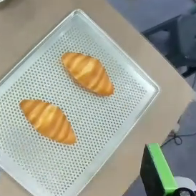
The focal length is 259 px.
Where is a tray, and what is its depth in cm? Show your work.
Location: (116, 111)
Opposite edges: (16, 65), (110, 156)
Span in the image = sqrt((110 - 16)**2 + (156 - 65)**2) = 131 px
Real span ~ 31.0 cm
Depth = focal length * real span / span in the image = 259 * 31.0 / 131 = 61.3 cm
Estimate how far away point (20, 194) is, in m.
0.541
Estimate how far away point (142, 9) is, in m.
1.792
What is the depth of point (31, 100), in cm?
56.4
